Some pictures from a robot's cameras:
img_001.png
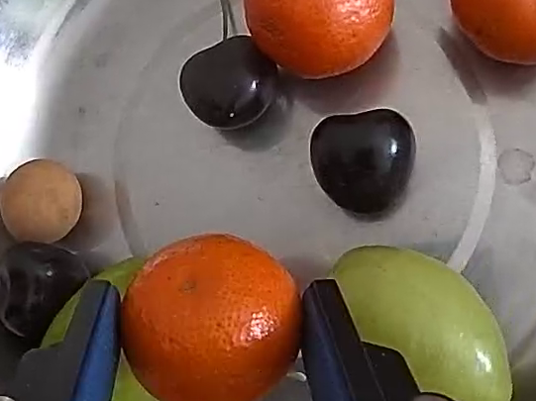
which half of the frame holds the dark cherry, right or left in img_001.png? Right.
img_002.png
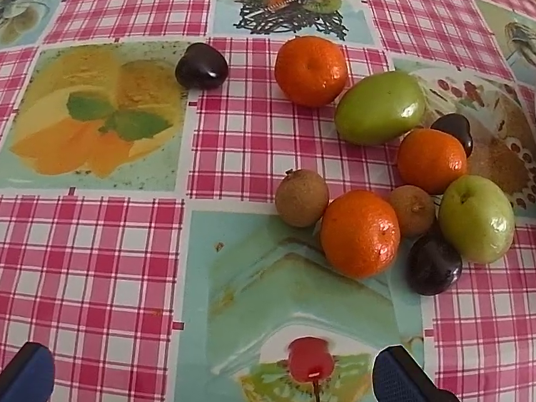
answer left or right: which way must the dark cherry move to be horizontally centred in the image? Left.
